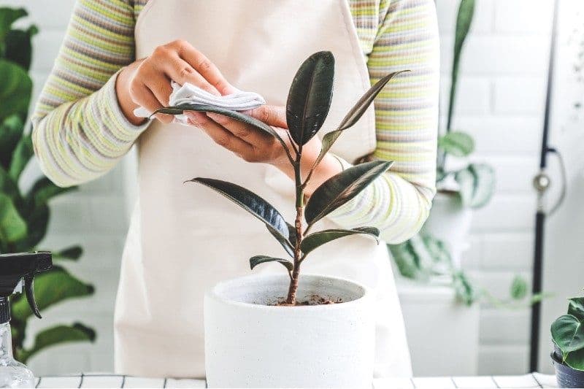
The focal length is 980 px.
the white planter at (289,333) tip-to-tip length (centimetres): 18.9
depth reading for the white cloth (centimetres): 116.6
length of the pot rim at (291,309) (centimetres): 19.4
